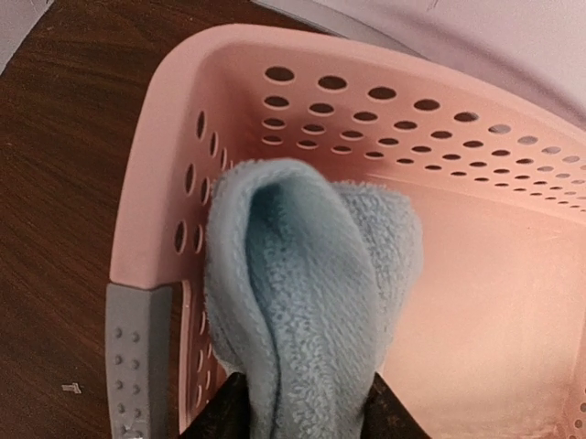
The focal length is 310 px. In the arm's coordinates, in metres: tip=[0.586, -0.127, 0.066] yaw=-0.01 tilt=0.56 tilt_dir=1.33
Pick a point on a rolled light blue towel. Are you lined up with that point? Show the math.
Rolled light blue towel: pixel (311, 275)
Going straight down, the gripper lands at: (303, 388)
Error right in the image ≈ -0.001 m
Error up in the image ≈ 0.039 m
Image right, in the arm's axes = (cos(yaw), sin(yaw)) = (cos(-0.01), sin(-0.01)) = (1.000, -0.010)
Image up, in the arm's axes = (-sin(yaw), cos(yaw)) = (0.010, 1.000)
Move = error right × image right + error up × image up = -0.001 × (1.000, -0.010) + 0.039 × (0.010, 1.000) = (-0.001, 0.039) m
New position = tip + move = (0.586, -0.127) + (-0.001, 0.039) = (0.585, -0.088) m
Length of the move = √((-0.001)² + 0.039²) = 0.039 m
Lined up (within 0.02 m)? 0.039 ≥ 0.02, so no
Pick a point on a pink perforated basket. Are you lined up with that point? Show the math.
Pink perforated basket: pixel (156, 211)
Going straight down, the gripper lands at: (303, 388)
Error right in the image ≈ -0.037 m
Error up in the image ≈ 0.052 m
Image right, in the arm's axes = (cos(yaw), sin(yaw)) = (cos(-0.01), sin(-0.01)) = (1.000, -0.010)
Image up, in the arm's axes = (-sin(yaw), cos(yaw)) = (0.010, 1.000)
Move = error right × image right + error up × image up = -0.037 × (1.000, -0.010) + 0.052 × (0.010, 1.000) = (-0.036, 0.052) m
New position = tip + move = (0.586, -0.127) + (-0.036, 0.052) = (0.550, -0.075) m
Length of the move = √((-0.036)² + 0.052²) = 0.063 m
Lined up (within 0.02 m)? 0.063 ≥ 0.02, so no
